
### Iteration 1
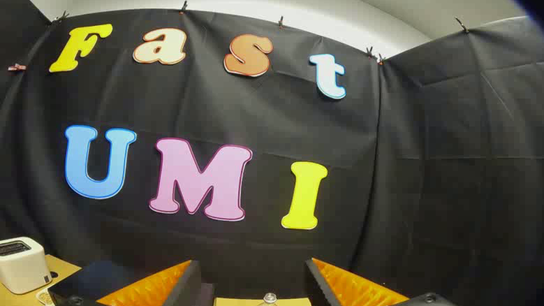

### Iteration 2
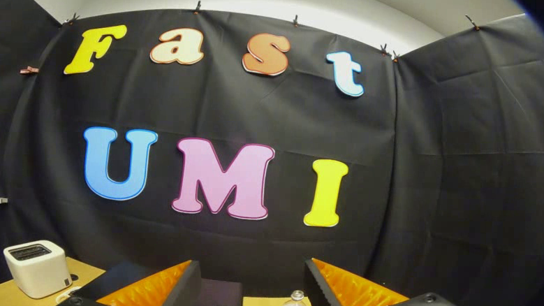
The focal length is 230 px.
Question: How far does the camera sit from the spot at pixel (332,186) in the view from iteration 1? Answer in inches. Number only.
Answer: 37.2


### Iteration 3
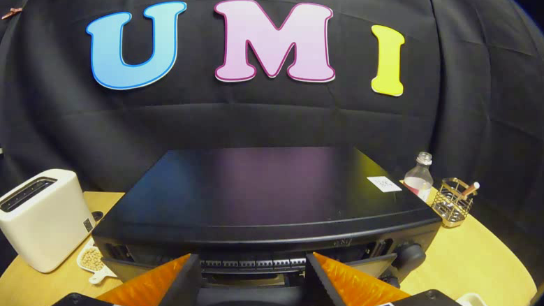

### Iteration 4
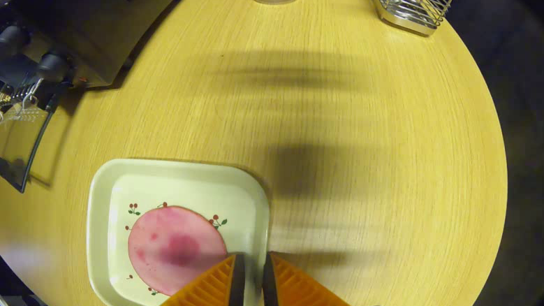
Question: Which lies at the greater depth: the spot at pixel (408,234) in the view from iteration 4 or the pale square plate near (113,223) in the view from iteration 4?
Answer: pale square plate near (113,223) in the view from iteration 4

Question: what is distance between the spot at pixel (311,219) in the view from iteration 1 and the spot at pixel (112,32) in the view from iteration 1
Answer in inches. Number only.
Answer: 53.3


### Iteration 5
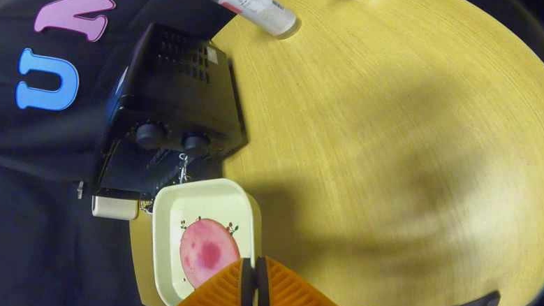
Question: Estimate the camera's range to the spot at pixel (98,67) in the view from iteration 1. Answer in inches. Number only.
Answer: 28.2

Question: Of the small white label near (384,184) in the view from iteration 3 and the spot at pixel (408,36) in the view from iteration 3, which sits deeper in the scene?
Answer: spot at pixel (408,36) in the view from iteration 3

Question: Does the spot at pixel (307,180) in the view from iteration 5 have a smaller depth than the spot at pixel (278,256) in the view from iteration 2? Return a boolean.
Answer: true

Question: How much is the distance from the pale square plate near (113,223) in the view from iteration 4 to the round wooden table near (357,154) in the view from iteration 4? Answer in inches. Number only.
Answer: 8.3

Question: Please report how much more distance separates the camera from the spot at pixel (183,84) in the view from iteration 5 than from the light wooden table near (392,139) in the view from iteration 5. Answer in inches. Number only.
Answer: 2.7

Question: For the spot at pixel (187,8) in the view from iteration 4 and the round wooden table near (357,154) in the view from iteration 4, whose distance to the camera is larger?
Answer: spot at pixel (187,8) in the view from iteration 4

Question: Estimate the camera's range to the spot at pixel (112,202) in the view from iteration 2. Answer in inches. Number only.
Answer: 27.9

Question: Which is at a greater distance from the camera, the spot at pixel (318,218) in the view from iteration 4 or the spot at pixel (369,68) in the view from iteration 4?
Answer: spot at pixel (369,68) in the view from iteration 4

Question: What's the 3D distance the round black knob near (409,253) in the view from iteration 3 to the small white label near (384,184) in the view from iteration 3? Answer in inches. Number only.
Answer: 3.8

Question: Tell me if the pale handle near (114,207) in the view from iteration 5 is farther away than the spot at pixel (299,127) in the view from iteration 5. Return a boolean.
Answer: true

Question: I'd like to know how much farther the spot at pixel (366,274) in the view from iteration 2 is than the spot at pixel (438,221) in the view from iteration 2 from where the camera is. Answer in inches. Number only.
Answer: 6.8

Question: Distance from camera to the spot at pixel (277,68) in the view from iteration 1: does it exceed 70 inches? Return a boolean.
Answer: false

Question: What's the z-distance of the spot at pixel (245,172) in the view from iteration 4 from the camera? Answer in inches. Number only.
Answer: 6.0

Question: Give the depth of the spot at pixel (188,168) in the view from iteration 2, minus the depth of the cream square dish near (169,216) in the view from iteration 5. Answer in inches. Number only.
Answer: 23.0

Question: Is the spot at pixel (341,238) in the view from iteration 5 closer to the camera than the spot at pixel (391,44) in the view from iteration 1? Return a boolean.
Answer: true

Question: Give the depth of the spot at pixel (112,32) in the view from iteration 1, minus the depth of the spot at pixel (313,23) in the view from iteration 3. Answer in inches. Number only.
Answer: 5.6

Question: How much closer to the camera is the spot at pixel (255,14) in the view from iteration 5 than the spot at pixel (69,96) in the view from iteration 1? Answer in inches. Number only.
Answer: 14.7

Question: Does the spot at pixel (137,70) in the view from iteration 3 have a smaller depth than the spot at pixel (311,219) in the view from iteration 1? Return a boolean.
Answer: true

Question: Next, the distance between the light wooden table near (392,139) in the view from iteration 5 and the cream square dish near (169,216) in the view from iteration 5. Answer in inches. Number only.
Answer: 9.5

